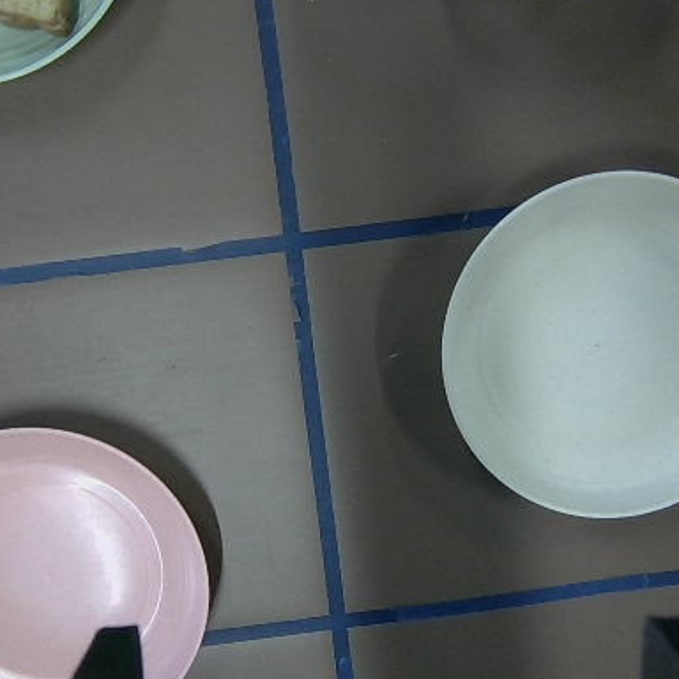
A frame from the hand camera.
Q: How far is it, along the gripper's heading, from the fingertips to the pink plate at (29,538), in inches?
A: Roughly 13.1 inches
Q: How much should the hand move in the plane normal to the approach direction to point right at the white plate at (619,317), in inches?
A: 6.3 inches to the right, 1.5 inches up
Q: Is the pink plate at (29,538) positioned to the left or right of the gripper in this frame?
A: Left
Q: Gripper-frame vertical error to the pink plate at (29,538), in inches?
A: 3.9 inches down
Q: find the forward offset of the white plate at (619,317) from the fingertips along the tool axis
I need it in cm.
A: Roughly 33.5 centimetres
